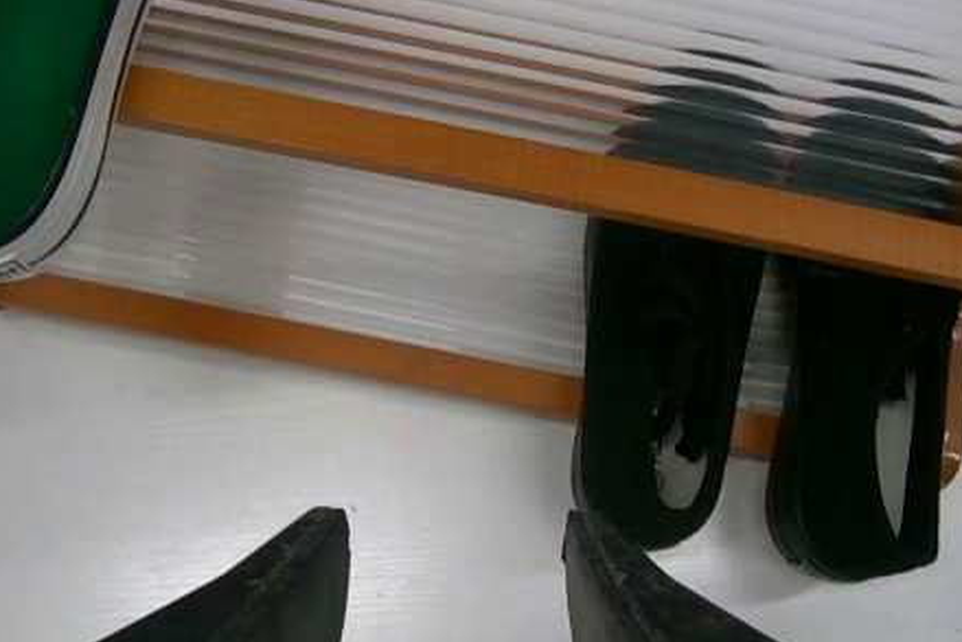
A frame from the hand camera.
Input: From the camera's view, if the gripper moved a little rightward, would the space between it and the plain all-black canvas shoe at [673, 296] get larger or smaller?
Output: smaller
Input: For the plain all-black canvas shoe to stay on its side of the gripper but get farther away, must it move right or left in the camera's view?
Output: right
